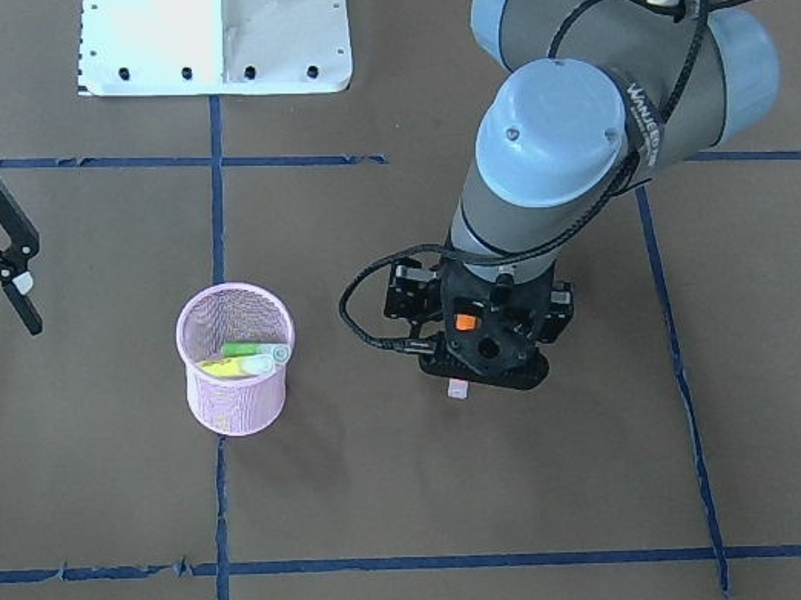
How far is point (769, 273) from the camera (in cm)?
97.1
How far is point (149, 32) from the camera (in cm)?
103.3
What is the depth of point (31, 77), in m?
1.023
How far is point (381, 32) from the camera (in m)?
1.070
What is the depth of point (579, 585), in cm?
84.4
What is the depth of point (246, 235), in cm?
96.3
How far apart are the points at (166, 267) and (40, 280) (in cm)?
11.1
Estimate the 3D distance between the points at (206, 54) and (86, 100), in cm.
12.3
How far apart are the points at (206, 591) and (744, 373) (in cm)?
50.4
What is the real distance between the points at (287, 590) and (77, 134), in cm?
48.8
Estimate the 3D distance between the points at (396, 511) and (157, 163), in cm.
40.7
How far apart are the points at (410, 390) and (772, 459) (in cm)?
31.0
